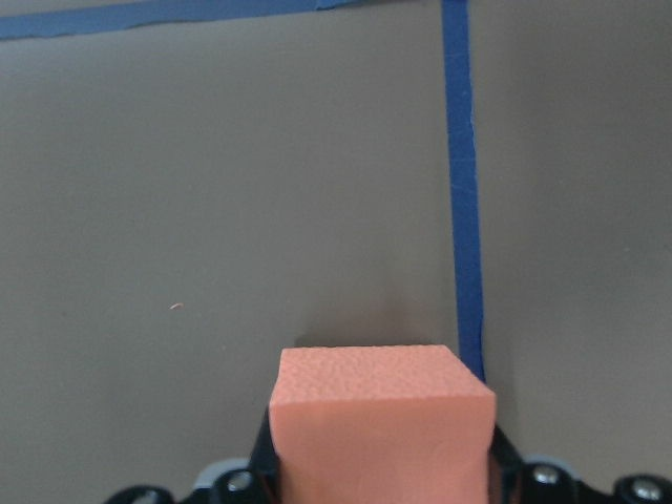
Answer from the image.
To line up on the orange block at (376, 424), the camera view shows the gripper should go up.
